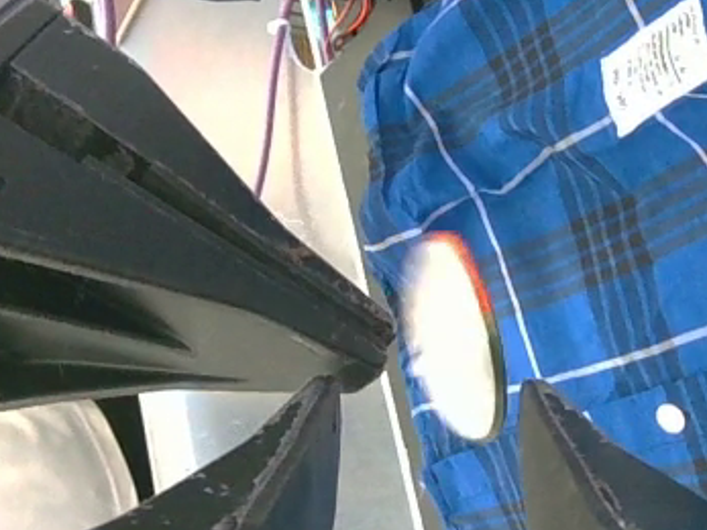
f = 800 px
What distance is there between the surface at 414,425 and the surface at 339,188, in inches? They're about 6.6 inches apart.
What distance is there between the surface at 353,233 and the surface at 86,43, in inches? They're about 15.2 inches apart.
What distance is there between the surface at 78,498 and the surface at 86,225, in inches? They're about 37.9 inches apart.
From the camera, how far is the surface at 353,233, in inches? Depth: 20.8 inches.
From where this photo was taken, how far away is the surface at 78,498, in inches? About 39.3 inches.
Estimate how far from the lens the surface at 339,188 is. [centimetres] Its depth is about 54.1 centimetres.
